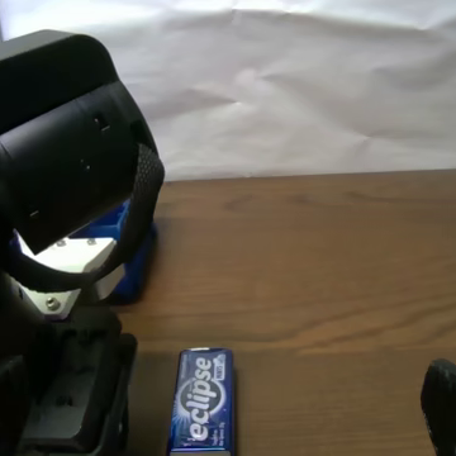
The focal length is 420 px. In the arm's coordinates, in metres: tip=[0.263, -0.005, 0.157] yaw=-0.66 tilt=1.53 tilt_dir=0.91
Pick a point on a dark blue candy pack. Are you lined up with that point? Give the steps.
Dark blue candy pack: pixel (202, 424)
Where the gripper would land if it went straight down: below the image
Error right in the image ≈ -0.026 m
Error up in the image ≈ 0.080 m
Image right, in the arm's axes = (cos(yaw), sin(yaw)) = (cos(-0.66), sin(-0.66)) = (0.790, -0.613)
Image up, in the arm's axes = (-sin(yaw), cos(yaw)) = (0.613, 0.790)
Move = error right × image right + error up × image up = -0.026 × (0.790, -0.613) + 0.080 × (0.613, 0.790) = (0.029, 0.079) m
New position = tip + move = (0.263, -0.005) + (0.029, 0.079) = (0.292, 0.074) m
Distance to move = √(0.029² + 0.079²) = 0.084 m
Lined up (within 0.02 m)? 0.084 ≥ 0.02, so no
